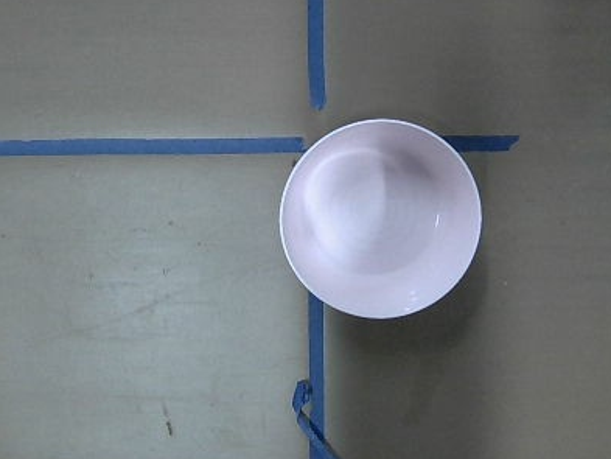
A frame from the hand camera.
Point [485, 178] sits 46.7 centimetres from the camera.
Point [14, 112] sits 46.2 centimetres from the camera.
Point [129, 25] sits 45.1 centimetres from the camera.
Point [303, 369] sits 49.2 centimetres from the camera.
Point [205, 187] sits 47.0 centimetres from the camera.
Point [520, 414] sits 49.6 centimetres from the camera.
